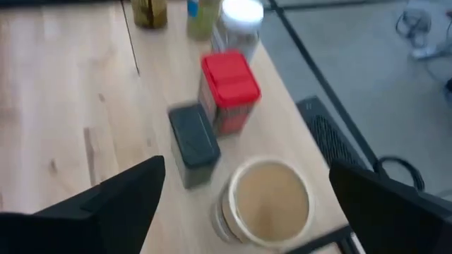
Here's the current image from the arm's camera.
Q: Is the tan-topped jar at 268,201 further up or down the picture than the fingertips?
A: down
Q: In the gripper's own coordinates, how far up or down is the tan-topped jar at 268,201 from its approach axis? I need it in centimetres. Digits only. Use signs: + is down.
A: 4.1
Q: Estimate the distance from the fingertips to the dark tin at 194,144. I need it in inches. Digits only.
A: 3.3
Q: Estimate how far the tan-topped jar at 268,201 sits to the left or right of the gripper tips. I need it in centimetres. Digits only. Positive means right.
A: 1.6
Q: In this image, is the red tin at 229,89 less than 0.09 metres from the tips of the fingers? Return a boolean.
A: false
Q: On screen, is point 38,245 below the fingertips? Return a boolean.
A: true
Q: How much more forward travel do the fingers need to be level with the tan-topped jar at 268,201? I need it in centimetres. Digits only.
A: 2.7
